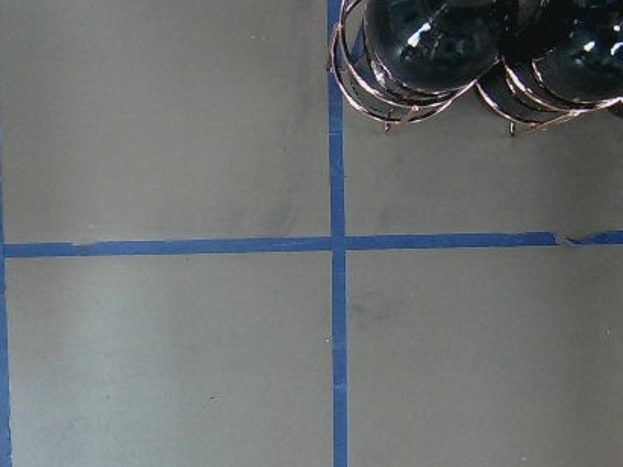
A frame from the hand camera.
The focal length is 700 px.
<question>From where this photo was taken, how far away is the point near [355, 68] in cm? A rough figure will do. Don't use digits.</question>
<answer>Forty-two centimetres</answer>
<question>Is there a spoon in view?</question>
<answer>No, there is no spoon in view.</answer>
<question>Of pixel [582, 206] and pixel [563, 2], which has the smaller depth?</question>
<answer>Pixel [563, 2]</answer>
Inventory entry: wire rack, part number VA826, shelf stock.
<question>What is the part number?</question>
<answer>VA826</answer>
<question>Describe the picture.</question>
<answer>A grey surface is divided by blue lines, with dark glossy rounded objects in a copper-coloured wire holder at the top right.</answer>
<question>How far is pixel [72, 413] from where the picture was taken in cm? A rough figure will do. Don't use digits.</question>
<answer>Fifty centimetres</answer>
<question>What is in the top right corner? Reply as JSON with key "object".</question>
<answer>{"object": "dark, glossy rounded objects, like bottles, in a copper-coloured wire rack"}</answer>
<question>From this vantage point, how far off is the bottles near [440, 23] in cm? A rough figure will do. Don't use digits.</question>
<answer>Thirty-two centimetres</answer>
